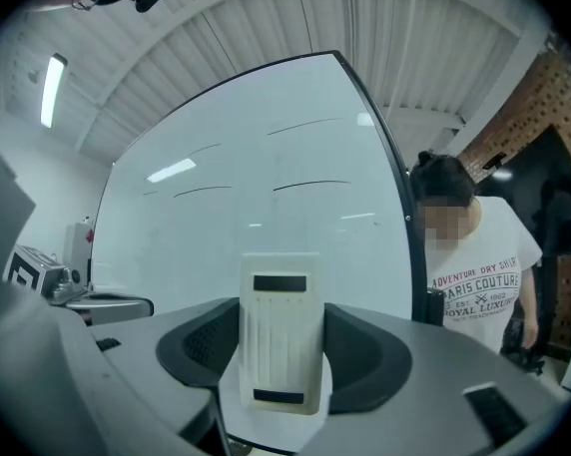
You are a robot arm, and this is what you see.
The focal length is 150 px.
The eraser at x=284, y=332 — depth? Tell me briefly. -> 3 in.
Is pixel x=290, y=274 at a shallower depth than pixel x=286, y=242? True or false? -> true
Checking: how far is pixel x=286, y=242 from pixel x=253, y=319? Tell me briefly. -> Around 4 in, point to point.
Is the gap between the camera and pixel x=298, y=309 smaller than 6 in? True or false? -> true
In the actual world, the eraser at x=284, y=332 is how far from pixel x=180, y=251? Tell me briefly. -> About 9 in apart.
